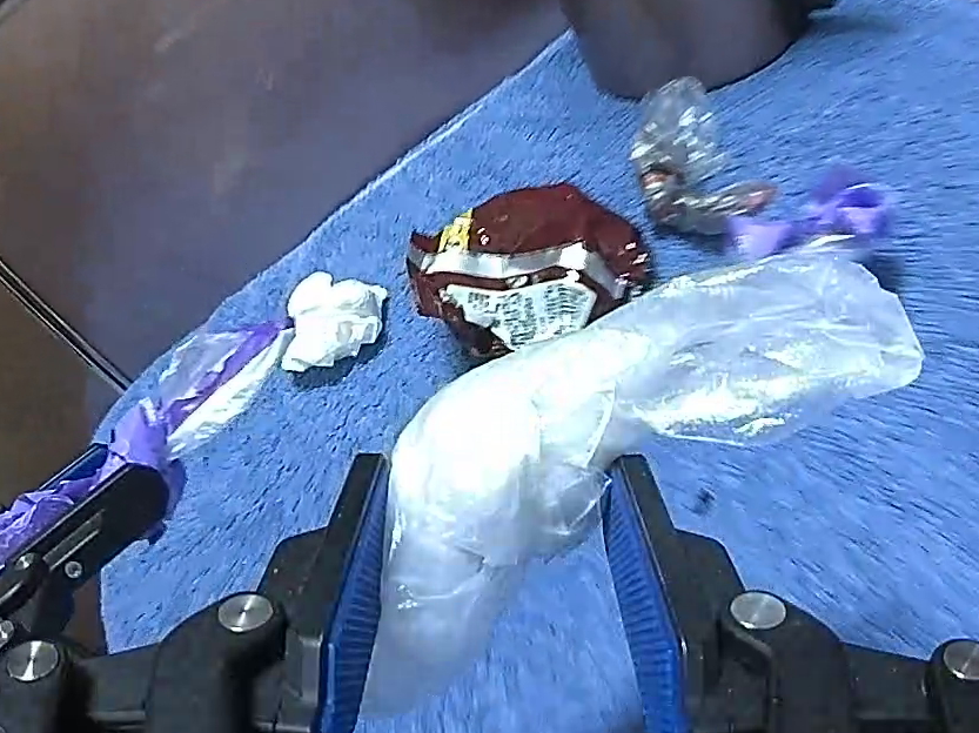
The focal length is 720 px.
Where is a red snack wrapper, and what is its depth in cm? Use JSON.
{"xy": [525, 267], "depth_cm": 30.7}
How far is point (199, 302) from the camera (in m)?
0.488
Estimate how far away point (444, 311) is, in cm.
31.7
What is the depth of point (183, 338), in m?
0.475
